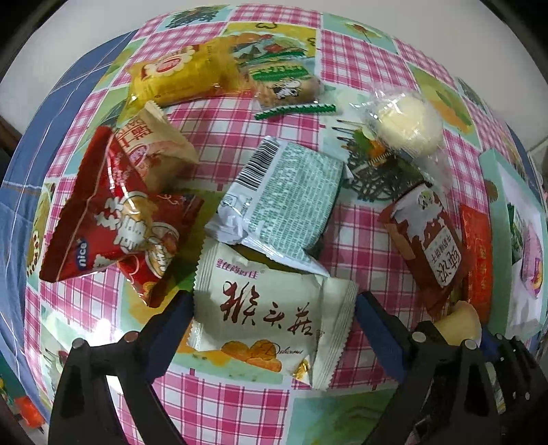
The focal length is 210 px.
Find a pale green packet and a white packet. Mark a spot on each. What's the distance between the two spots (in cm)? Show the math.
Pale green packet: pixel (291, 202), depth: about 10.1 cm
White packet: pixel (270, 312), depth: about 10.0 cm
Offset in the image plane: about 5.5 cm
Depth offset = 10.1 - 10.0 = 0.1 cm
Total distance = sqrt(offset in the image plane^2 + depth offset^2) = sqrt(5.5^2 + 0.1^2) = 5.5 cm
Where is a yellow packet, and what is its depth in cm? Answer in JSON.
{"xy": [181, 73], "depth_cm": 11.2}
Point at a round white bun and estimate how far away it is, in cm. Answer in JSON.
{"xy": [404, 123], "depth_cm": 10.8}
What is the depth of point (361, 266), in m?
0.125
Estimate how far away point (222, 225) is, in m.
0.105
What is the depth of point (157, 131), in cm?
10.1
